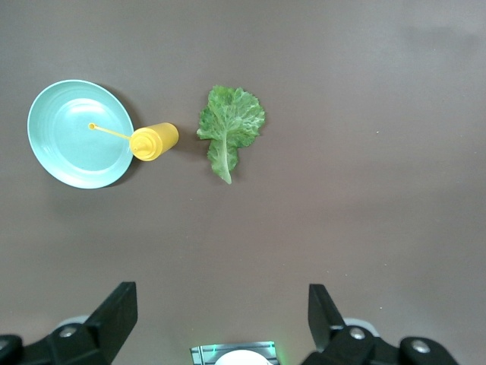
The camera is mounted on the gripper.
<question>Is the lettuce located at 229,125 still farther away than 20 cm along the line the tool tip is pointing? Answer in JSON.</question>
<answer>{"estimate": true}</answer>
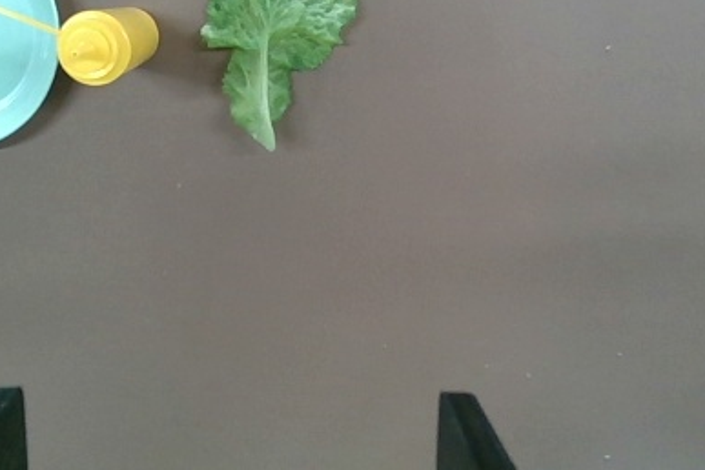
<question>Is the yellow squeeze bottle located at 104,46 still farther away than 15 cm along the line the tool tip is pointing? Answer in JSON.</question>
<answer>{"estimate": true}</answer>
